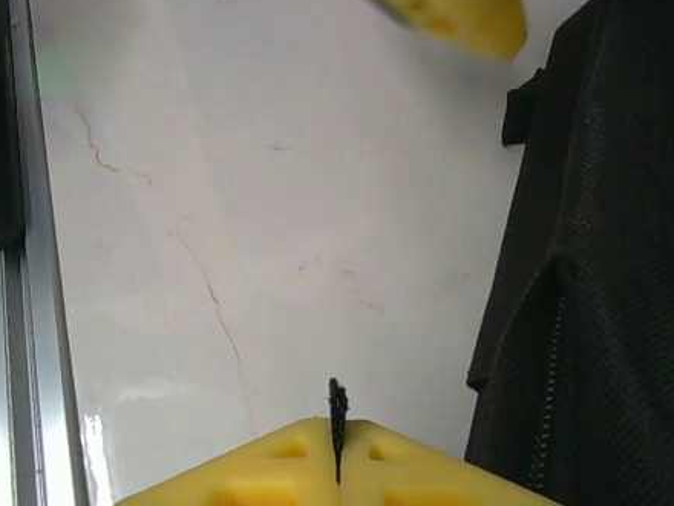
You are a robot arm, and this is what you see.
Operator: Which has more distance from the camera: the surface at column 351, row 138 or the surface at column 310, row 310?
Robot: The surface at column 351, row 138.
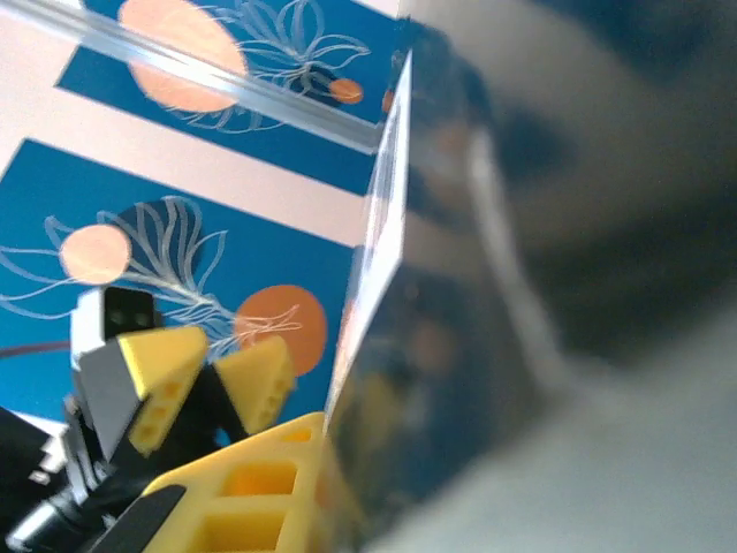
Operator: Which has more distance from the camera: the surface at column 168, row 182 or the surface at column 228, row 479?
Robot: The surface at column 168, row 182.
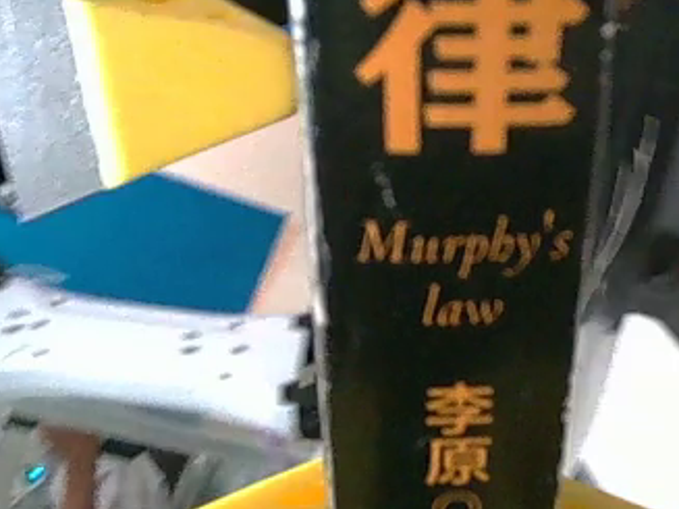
Operator: Which has more distance from the camera: the surface at column 57, row 478 or the surface at column 229, row 472?
Robot: The surface at column 57, row 478.
